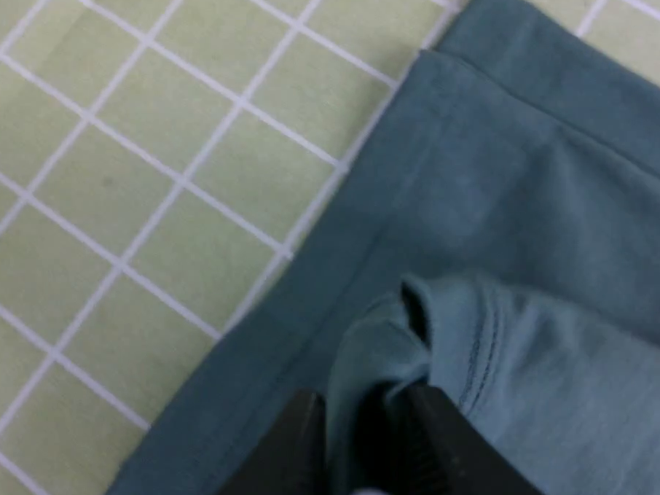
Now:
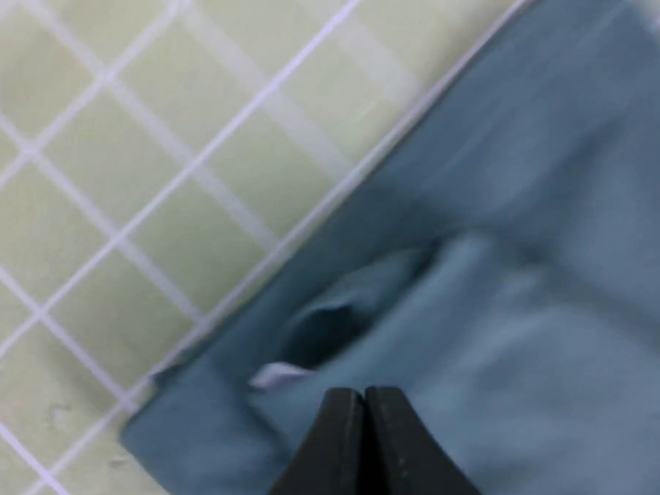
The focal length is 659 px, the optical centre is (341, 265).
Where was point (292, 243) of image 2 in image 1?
[232, 320]
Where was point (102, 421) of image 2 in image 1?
out of view
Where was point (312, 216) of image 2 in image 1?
[249, 286]
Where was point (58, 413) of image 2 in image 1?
out of view
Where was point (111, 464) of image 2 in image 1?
out of view
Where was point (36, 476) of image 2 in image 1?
out of view
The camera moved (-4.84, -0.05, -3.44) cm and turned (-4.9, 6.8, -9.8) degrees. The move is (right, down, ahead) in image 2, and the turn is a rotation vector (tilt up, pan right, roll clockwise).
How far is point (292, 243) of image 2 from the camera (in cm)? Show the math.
Same point in image 1: (232, 320)
Lens distortion: small
With the camera's turn undone = (232, 320) rotated by (4.9, -6.8, 9.8) degrees = (147, 238)
Disparity in x = 147 - 292 = -145 px
Pixels from centre = 147 - 341 = -194 px
Depth = (focal length * move right - pixels from centre * move ahead) / disparity = (659 * (-4.84) - (-194) * (-3.44)) / (-145) = (-3189.56 - 667.36) / (-145) = -3856.92 / (-145) = 26.6 cm
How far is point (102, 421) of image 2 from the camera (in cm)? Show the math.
Same point in image 1: out of view, so can't triangulate
Depth ≈ 25.7 cm
